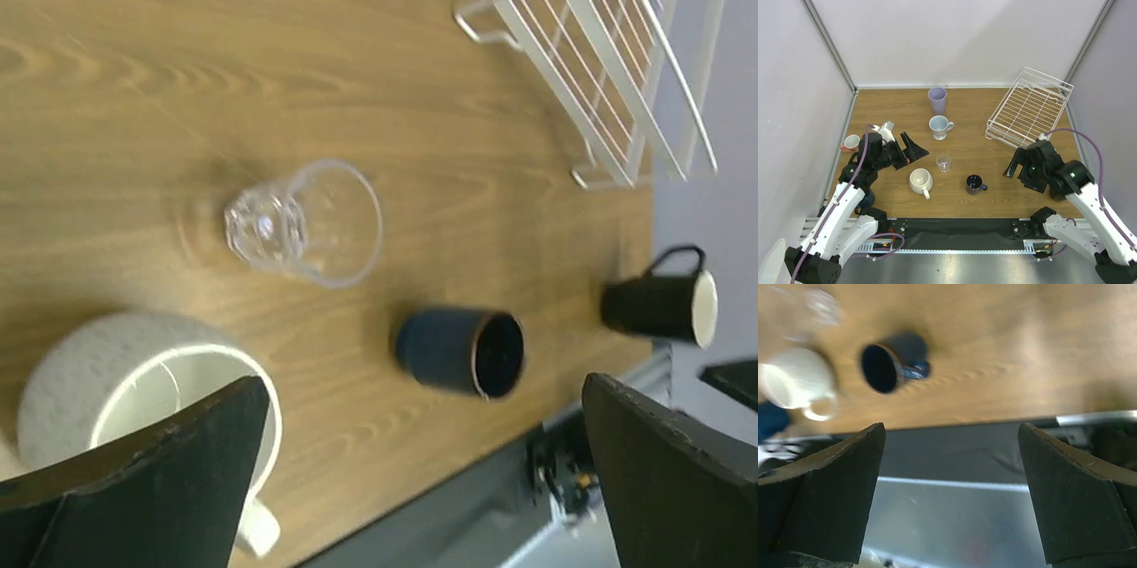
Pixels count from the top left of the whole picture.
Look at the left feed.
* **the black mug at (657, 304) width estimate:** 10.8 cm.
